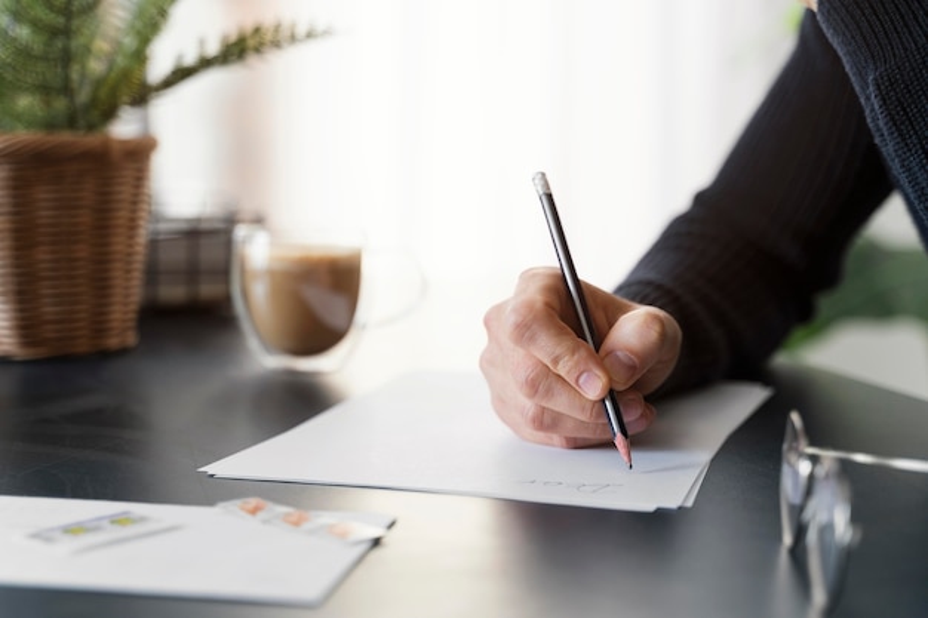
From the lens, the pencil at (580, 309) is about 36 in away.
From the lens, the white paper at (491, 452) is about 36 in away.
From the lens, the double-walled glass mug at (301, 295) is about 46 in away.
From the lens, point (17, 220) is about 45 in away.
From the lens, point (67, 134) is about 46 in away.
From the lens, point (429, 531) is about 30 in away.
